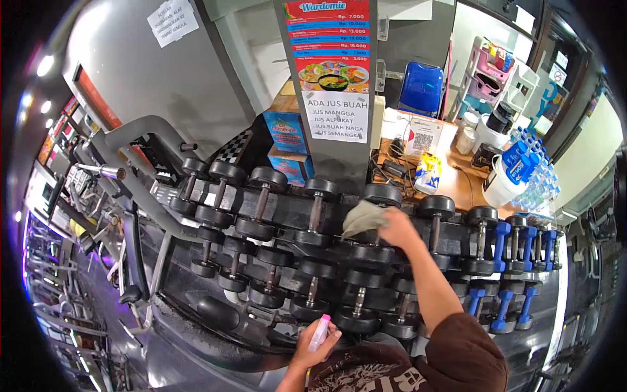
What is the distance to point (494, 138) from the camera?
720mm

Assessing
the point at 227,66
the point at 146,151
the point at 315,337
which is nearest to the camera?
the point at 315,337

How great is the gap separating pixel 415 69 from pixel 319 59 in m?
1.530

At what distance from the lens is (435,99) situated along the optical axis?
1536 mm

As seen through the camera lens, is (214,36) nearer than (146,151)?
Yes

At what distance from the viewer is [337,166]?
942mm

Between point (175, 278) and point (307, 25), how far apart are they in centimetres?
225.2

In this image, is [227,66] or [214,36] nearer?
[214,36]

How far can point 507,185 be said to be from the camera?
596 mm

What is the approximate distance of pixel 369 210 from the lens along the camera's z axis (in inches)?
22.28

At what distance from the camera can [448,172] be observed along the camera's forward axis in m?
0.848

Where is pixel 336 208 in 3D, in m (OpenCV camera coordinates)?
(0.050, 0.039, 0.742)

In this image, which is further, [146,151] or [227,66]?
[146,151]

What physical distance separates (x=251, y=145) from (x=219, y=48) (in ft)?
4.189

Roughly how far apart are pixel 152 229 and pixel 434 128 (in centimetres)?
303.6

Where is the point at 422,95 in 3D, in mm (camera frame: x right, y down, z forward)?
(925, -944, 1524)

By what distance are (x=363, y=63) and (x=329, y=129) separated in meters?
0.297

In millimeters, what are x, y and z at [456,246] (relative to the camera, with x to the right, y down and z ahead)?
(501, 184, 623)

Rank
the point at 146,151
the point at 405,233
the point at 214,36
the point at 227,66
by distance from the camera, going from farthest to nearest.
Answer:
the point at 146,151, the point at 227,66, the point at 214,36, the point at 405,233

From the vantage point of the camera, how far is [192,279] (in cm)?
153.5

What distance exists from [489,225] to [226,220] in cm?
108.6

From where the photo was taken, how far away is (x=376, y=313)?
0.858 m

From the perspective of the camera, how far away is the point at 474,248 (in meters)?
0.593
